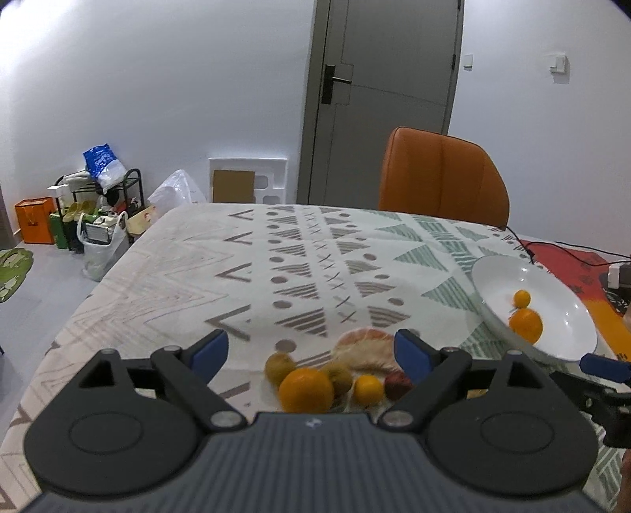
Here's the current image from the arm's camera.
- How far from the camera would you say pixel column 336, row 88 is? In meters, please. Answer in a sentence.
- Along the camera's viewing axis, pixel column 336, row 88 is 1.415 m out.
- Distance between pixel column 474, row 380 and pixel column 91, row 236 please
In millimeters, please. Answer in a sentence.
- Pixel column 474, row 380 and pixel column 91, row 236 are 1779 mm apart.
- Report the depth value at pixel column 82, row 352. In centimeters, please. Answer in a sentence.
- The camera sees pixel column 82, row 352 at a depth of 20.0 cm.
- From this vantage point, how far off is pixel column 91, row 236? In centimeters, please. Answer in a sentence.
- The distance between the lens and pixel column 91, row 236 is 129.4 cm.
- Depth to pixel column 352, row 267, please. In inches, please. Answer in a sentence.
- Relative to the camera, pixel column 352, row 267 sits at a depth of 14.3 in.
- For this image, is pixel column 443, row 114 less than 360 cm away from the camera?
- yes
